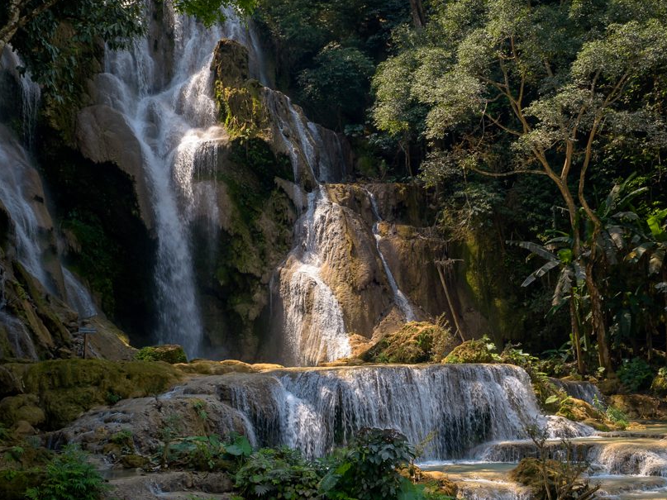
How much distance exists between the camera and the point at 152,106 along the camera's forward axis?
2228 centimetres

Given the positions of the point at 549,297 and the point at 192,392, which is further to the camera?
the point at 549,297

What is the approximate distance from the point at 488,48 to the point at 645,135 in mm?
4888

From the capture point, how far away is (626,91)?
20255 mm

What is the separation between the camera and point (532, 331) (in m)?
21.9

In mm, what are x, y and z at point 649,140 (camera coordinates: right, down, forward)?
(7893, -2745, 19131)

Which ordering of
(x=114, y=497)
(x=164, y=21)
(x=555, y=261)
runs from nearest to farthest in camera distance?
(x=114, y=497)
(x=555, y=261)
(x=164, y=21)

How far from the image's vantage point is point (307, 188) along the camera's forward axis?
883 inches

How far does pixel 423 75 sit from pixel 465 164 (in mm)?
2633

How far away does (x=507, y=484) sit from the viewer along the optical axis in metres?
9.78

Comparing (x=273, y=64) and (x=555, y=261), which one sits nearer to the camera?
(x=555, y=261)

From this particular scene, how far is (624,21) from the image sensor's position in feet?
63.1

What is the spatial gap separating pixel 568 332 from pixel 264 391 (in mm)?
11436

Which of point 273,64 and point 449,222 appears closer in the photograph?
point 449,222

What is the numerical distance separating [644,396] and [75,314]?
1255 cm

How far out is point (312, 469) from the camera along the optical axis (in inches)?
320

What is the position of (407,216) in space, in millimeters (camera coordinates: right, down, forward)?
(2284, -1025, 23704)

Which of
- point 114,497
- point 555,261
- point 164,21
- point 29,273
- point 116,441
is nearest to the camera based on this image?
point 114,497

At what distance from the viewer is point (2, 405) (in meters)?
10.6

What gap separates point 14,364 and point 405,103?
13468 millimetres

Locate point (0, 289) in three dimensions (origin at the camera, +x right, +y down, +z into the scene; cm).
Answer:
(-549, 67, 1324)

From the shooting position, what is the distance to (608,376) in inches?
706

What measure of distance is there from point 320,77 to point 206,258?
8988 mm
